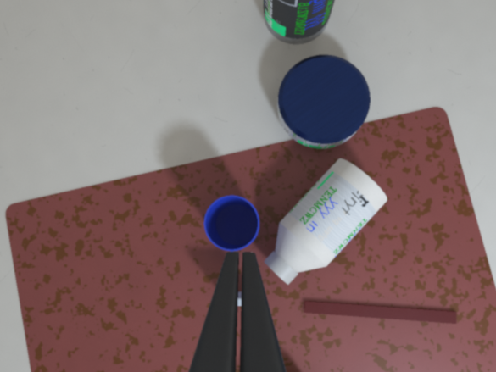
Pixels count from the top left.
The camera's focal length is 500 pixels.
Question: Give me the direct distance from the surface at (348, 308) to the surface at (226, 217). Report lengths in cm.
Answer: 14.3 cm

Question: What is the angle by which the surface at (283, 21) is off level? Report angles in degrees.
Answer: 90°

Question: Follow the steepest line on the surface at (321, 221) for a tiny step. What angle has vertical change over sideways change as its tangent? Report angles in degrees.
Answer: 6°

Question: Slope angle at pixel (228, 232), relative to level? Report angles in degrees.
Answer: 0°

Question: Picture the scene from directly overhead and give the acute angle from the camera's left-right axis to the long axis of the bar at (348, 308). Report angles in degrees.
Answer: 3°

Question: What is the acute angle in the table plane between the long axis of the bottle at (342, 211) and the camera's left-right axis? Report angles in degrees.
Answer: 47°

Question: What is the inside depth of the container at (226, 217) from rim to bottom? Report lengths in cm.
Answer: 6.3 cm

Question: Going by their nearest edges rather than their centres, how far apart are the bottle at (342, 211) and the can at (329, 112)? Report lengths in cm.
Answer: 1.5 cm

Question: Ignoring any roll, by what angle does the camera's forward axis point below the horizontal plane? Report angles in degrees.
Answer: 84°

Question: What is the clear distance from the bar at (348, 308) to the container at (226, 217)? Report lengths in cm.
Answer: 7.6 cm

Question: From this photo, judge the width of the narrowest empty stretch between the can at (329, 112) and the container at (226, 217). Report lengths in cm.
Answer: 7.7 cm

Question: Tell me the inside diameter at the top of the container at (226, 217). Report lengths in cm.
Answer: 4.4 cm

